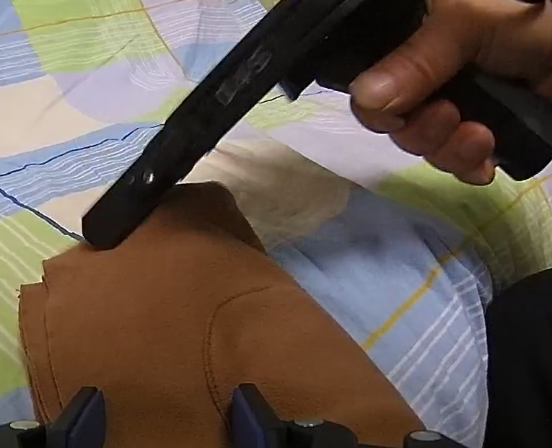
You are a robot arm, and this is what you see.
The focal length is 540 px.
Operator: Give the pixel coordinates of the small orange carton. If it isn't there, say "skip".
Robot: skip
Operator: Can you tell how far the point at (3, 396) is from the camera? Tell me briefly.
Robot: About 15.4 cm.
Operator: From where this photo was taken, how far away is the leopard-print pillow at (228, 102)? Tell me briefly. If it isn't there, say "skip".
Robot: skip
